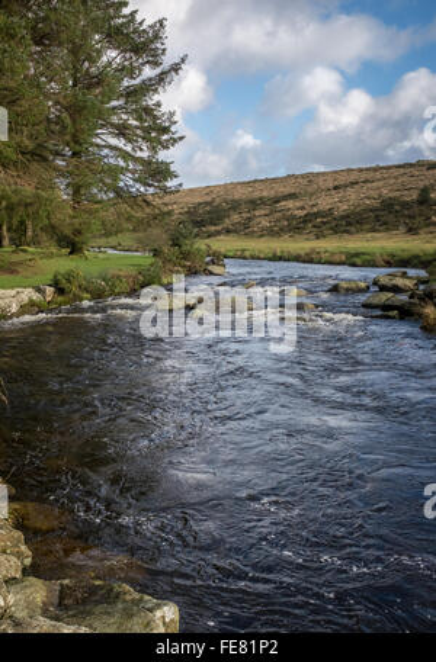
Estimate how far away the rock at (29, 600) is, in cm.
335.9
